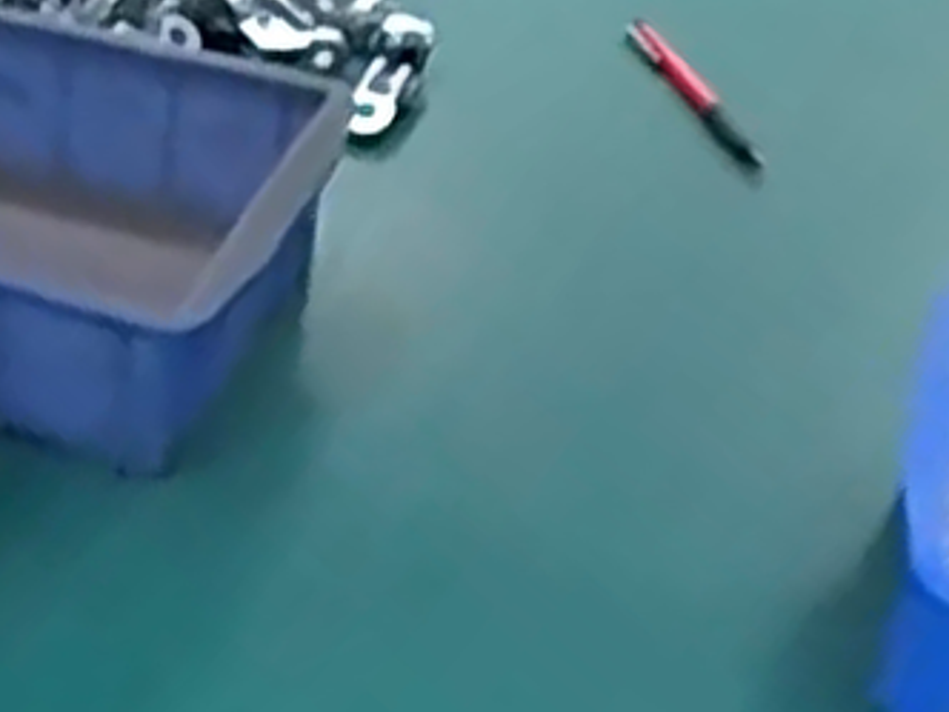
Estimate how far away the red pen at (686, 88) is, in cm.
84.1
